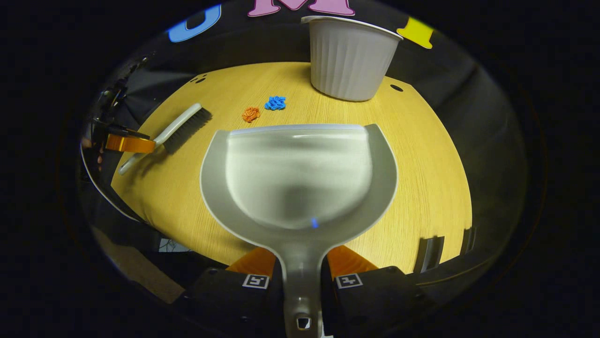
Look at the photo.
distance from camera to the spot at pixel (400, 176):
21.6cm
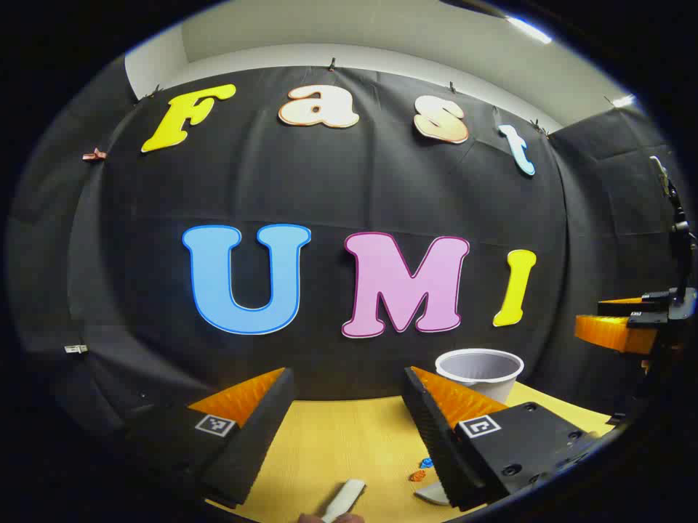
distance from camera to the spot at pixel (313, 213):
50.7cm
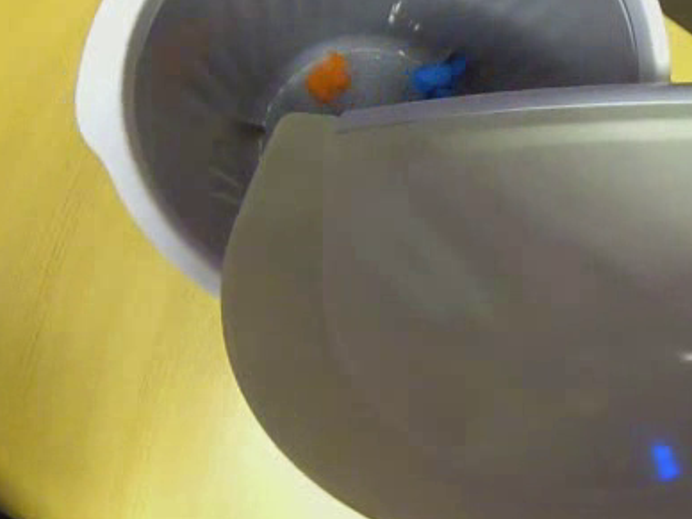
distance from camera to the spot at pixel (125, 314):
45.3cm
